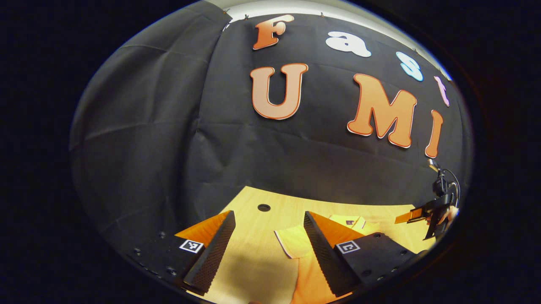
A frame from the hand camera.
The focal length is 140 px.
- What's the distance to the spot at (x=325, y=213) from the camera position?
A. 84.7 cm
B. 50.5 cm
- B.
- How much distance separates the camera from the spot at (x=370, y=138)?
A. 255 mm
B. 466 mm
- B.
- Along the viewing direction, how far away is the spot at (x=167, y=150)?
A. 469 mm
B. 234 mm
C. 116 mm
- A.
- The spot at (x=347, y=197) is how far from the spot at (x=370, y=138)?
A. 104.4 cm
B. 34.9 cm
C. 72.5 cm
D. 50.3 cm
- B.
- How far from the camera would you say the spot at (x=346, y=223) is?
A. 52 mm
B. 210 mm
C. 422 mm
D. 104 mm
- C.
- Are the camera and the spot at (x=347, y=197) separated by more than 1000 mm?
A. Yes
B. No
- B.
